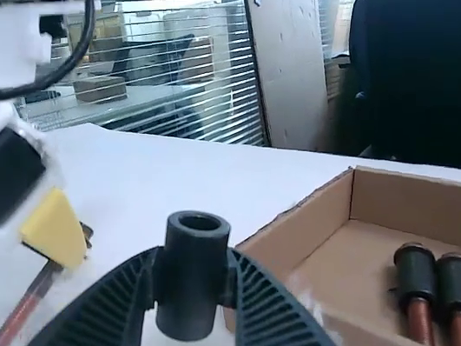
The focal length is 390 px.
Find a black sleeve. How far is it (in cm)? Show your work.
Pixel: (195, 285)
Endpoints: (195, 210), (195, 341)
Apparent size = 341 - 210 = 131 px
Real size ~ 3.9 cm
Distance = focal length * real size / apparent size = 390 * 3.9 / 131 = 11.6 cm
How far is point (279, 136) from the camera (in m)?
1.303
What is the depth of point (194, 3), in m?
1.128
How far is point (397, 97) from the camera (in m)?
0.624
